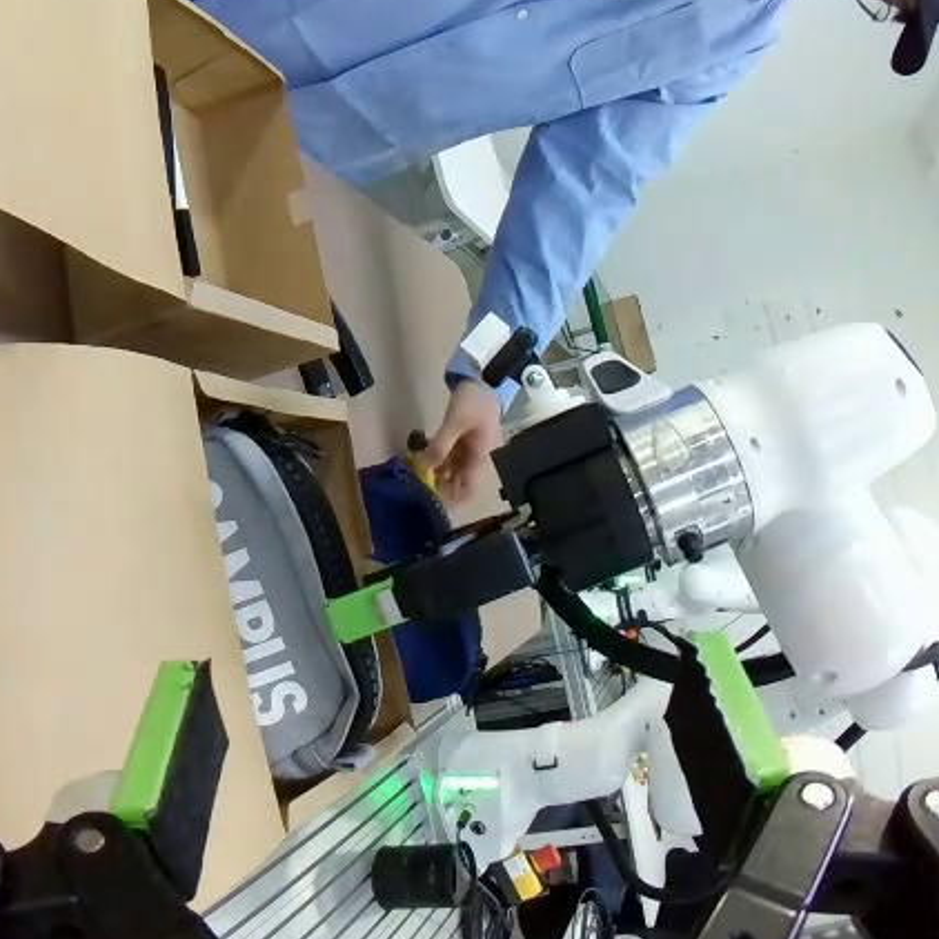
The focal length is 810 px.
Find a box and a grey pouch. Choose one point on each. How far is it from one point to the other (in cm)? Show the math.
Box: pixel (58, 25), depth ≈ 30.1 cm
Grey pouch: pixel (314, 690), depth ≈ 44.7 cm
Difference in the image plane ≈ 34.1 cm
Depth difference = 44.7 - 30.1 = 14.6 cm
Distance = sqrt(difference in the image plane^2 + depth difference^2) = sqrt(34.1^2 + 14.6^2) = 37.1 cm
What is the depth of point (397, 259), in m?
0.998
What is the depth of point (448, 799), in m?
1.006
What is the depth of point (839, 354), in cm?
37.7
